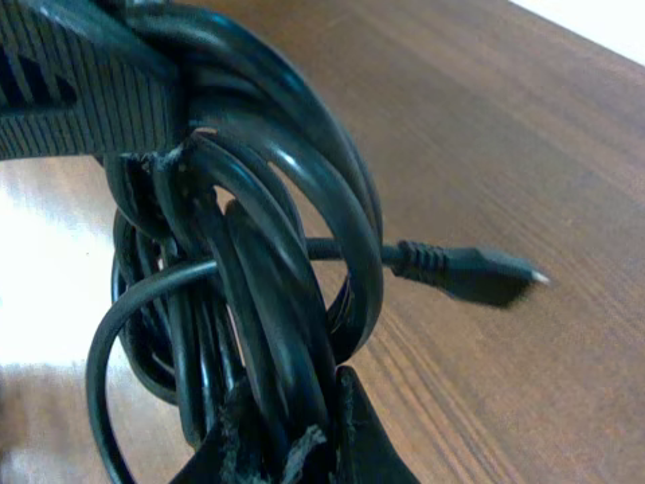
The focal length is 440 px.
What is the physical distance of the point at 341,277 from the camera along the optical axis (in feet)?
1.30

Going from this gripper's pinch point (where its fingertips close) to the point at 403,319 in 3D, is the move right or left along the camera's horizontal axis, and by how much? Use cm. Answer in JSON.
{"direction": "right", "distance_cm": 7.3}

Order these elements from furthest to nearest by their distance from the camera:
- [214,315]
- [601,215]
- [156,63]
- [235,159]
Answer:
[601,215]
[214,315]
[235,159]
[156,63]

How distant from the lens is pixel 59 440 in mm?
361

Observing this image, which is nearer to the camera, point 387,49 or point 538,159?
point 538,159

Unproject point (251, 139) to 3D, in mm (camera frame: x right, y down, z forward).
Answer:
(-12, -17, 72)

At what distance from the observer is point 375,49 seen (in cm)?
55.8

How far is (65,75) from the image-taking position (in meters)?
0.06

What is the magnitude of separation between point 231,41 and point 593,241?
40.1cm

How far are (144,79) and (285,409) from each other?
58mm

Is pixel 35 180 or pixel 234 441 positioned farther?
pixel 35 180

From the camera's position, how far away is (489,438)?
1.034ft

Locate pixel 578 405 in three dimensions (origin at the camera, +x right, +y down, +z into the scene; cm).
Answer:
(18.2, 11.6, 31.8)

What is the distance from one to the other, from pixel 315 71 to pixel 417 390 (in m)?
0.40

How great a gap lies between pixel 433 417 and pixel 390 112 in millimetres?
324

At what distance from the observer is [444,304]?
1.218 ft

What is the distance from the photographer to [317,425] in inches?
2.77

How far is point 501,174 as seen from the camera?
430 mm

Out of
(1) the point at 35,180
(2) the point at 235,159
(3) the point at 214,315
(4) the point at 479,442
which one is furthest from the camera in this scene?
(1) the point at 35,180

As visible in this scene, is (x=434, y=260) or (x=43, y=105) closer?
(x=43, y=105)

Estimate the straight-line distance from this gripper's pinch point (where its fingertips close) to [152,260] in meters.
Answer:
0.06

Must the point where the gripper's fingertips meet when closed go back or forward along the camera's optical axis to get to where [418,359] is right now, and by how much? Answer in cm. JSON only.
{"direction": "forward", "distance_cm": 25.7}

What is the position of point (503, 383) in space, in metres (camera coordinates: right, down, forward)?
(0.135, 0.106, 0.333)

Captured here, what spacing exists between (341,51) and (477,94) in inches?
7.31

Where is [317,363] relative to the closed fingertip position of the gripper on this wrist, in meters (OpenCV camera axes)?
(0.004, -0.011, -0.011)

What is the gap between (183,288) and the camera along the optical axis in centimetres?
10.3

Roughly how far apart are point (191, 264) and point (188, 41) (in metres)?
0.05
